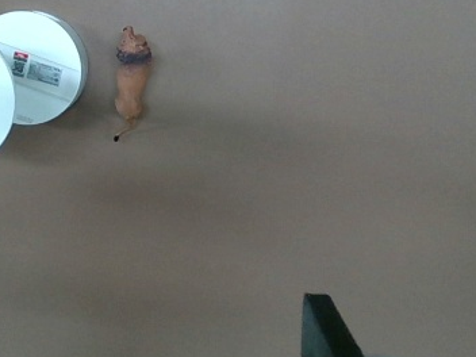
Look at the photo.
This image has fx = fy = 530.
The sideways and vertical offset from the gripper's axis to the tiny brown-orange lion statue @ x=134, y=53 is 0.04 m to the left and 0.08 m up.
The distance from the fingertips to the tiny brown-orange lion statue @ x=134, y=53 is 0.35 m.
